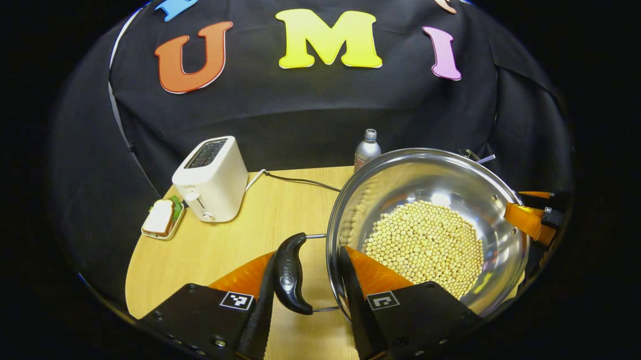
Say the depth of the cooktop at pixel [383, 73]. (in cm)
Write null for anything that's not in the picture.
null
Is the camera more than 20 cm away from the table at pixel [237, 246]? Write null for anything that's not in the picture.
Yes
Could you tell me how far apart point [185, 146] and point [196, 269] really are in cm?
They're about 51.5 cm apart.
